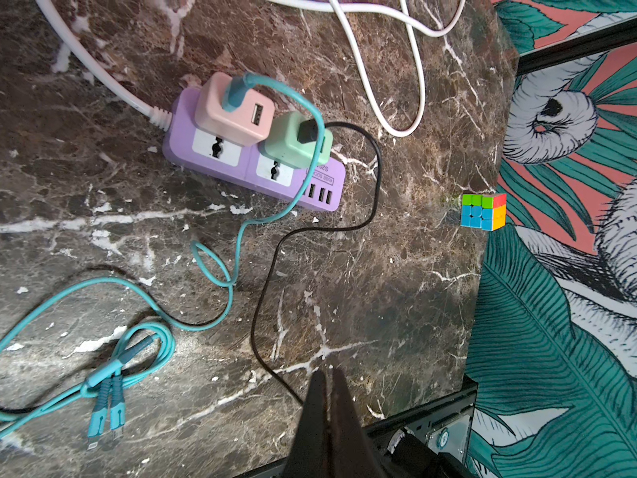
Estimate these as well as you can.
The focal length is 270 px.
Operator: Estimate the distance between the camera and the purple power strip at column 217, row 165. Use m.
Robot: Approx. 0.202 m.
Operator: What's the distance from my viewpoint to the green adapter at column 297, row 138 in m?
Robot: Approx. 0.184 m.
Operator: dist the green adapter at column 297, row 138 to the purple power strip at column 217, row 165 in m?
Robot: Approx. 0.065 m.
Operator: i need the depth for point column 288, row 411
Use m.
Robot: Approx. 0.305 m.
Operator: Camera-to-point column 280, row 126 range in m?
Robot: Approx. 0.187 m.
